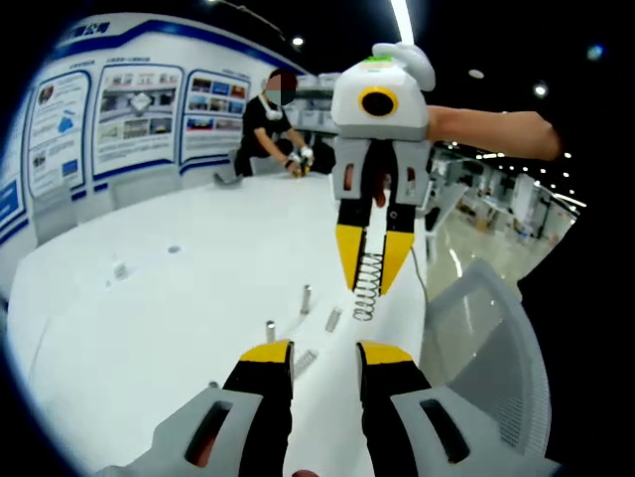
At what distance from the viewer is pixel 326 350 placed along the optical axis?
294 mm

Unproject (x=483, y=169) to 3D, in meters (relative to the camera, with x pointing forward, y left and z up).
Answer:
(4.421, -4.662, 2.114)

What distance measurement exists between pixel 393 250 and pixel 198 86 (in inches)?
101.25

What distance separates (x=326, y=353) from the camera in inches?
11.34

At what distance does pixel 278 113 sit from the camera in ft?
4.348

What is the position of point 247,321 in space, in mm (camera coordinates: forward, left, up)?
(318, 122, -129)

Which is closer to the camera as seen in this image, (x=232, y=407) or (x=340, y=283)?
(x=232, y=407)

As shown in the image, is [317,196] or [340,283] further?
[317,196]

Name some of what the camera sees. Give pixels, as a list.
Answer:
- coiled steel spring (367,286)

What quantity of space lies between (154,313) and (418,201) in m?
0.418

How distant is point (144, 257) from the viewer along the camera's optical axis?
15.56 inches

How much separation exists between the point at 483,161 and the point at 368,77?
6.690 m

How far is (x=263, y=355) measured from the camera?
84 millimetres

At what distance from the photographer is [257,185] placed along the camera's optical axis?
1194 mm

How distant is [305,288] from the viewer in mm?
335

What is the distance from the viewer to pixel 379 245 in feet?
2.182

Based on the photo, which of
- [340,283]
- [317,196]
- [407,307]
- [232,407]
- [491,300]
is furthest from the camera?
[317,196]

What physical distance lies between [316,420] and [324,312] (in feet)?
0.665
